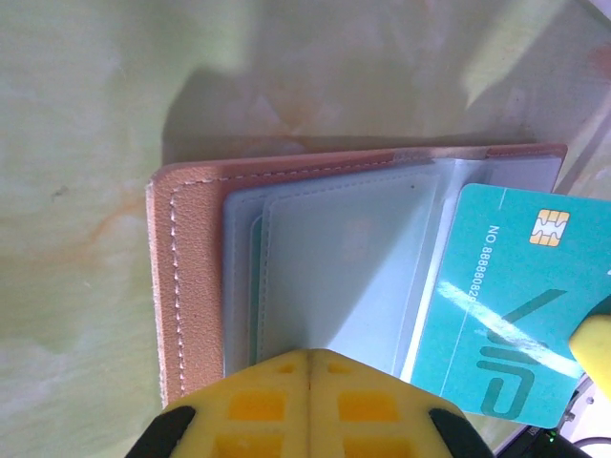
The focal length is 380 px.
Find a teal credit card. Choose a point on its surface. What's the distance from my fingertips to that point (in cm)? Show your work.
Where the fingertips would meet: pixel (309, 346), depth: about 9.5 cm
Teal credit card: pixel (525, 272), depth: about 11.7 cm
Ahead = object depth - fingertip depth = 11.7 - 9.5 = 2.2 cm
Right of the fingertips: about 6.8 cm
Down from the fingertips: about -1.6 cm
Total distance = sqrt(ahead^2 + right^2 + down^2) = sqrt(2.2^2 + 6.8^2 + (-1.6)^2) = 7.3 cm
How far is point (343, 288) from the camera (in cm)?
9.7
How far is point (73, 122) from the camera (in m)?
0.05
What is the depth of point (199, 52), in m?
0.06
